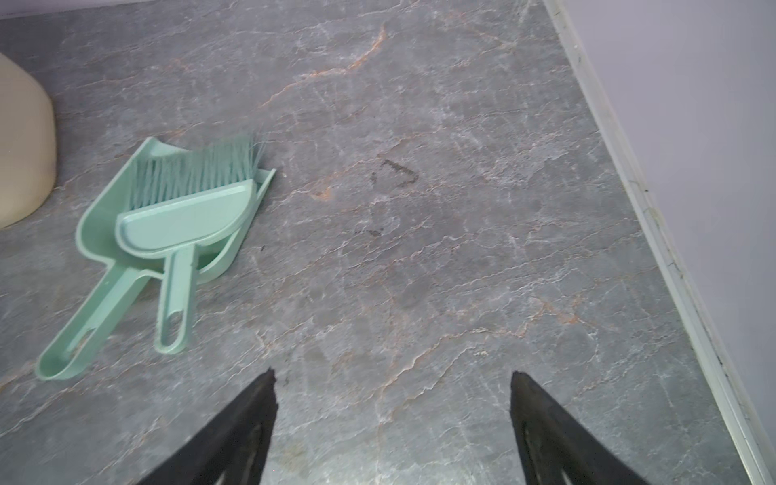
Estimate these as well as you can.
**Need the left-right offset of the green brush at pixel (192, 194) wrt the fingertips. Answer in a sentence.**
For the fingers to line up with the green brush at pixel (192, 194), the hand should shift 18.5 centimetres to the left.

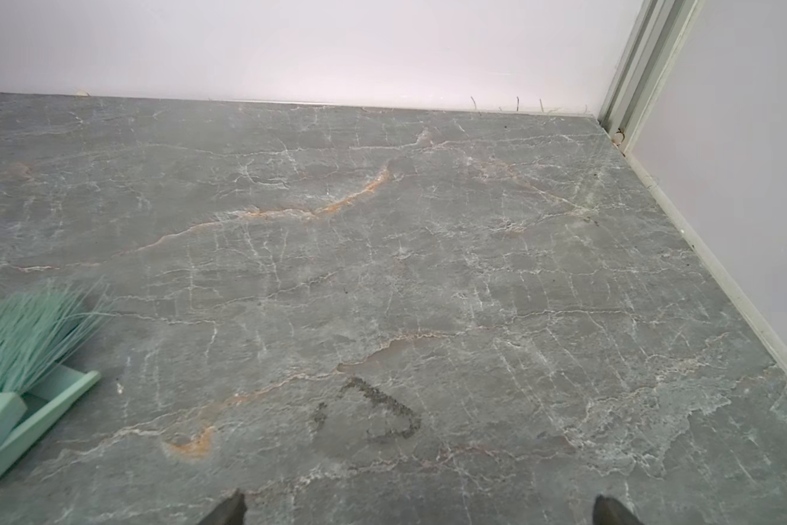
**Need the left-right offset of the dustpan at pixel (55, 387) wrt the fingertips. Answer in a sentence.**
For the fingers to line up with the dustpan at pixel (55, 387), the hand should shift 16.5 centimetres to the left.

